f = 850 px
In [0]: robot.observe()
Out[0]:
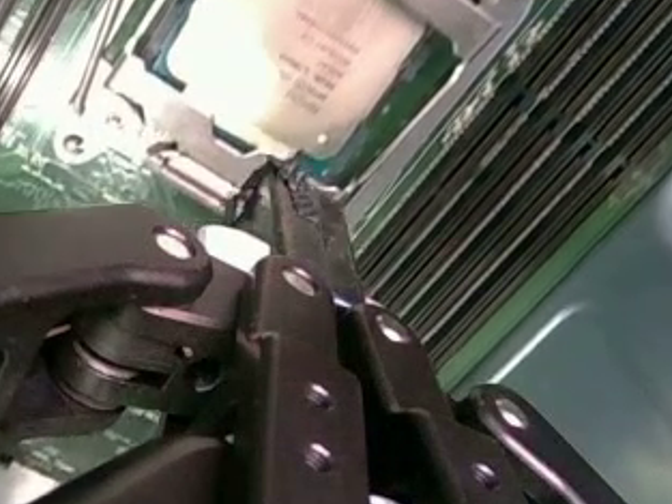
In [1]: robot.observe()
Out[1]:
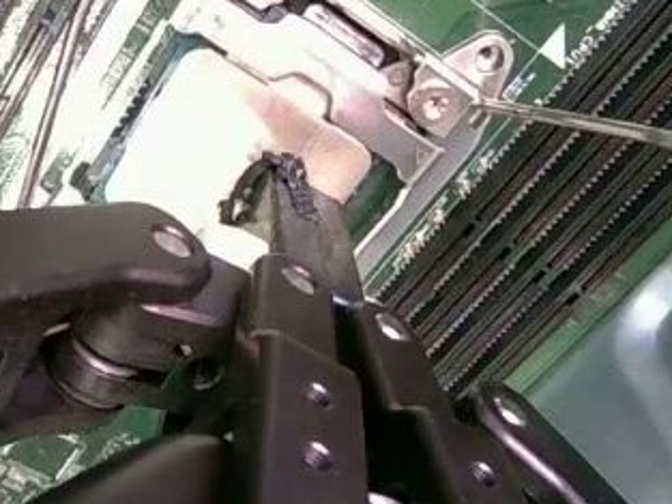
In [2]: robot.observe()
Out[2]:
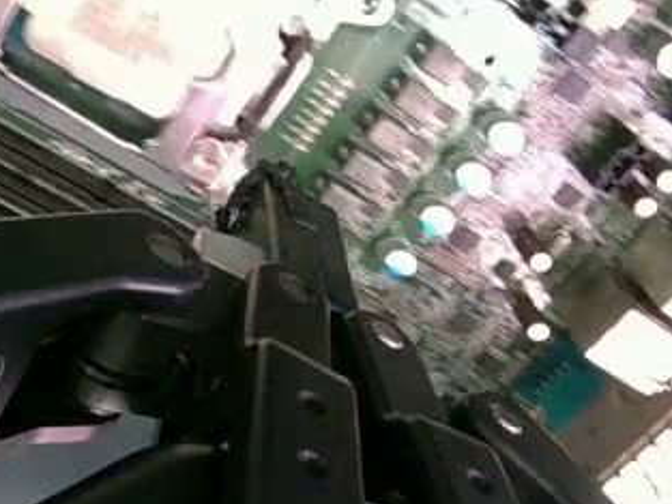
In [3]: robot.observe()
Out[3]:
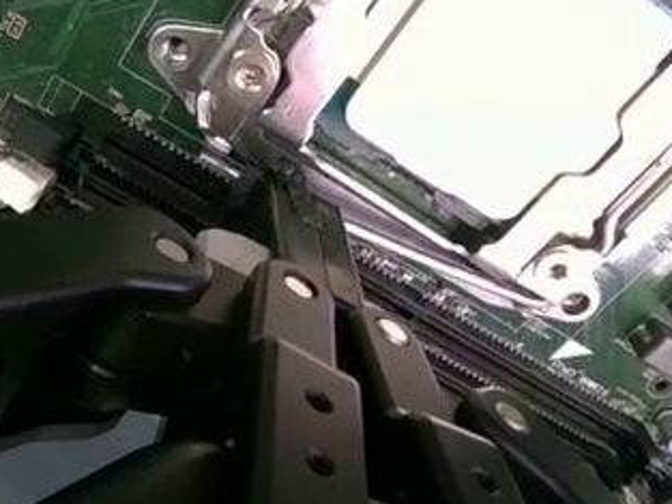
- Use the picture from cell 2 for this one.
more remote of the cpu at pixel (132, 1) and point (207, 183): point (207, 183)
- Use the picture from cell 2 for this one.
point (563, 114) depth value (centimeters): 22.1
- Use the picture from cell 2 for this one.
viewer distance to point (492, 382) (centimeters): 25.9
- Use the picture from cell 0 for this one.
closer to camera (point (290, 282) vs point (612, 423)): point (290, 282)
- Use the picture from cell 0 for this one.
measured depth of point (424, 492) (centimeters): 9.5
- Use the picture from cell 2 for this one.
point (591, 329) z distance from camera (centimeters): 22.7
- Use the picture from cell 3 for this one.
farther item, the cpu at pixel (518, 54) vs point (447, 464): cpu at pixel (518, 54)
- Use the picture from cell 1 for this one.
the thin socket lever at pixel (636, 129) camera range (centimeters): 13.2
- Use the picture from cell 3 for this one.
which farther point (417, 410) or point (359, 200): point (359, 200)
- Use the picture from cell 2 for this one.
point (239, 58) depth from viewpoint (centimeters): 19.8
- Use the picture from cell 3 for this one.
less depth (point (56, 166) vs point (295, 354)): point (295, 354)
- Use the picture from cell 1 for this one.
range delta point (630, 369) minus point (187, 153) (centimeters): 2.7
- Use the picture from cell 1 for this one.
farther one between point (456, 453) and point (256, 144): point (256, 144)
